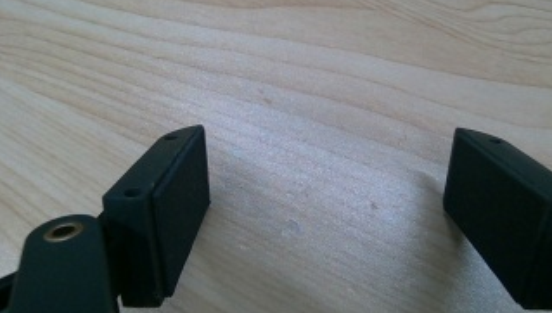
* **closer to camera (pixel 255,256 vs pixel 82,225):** pixel 82,225
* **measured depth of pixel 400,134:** 11.2 centimeters
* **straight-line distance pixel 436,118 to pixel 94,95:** 10.9 centimeters
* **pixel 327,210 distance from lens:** 10.3 centimeters
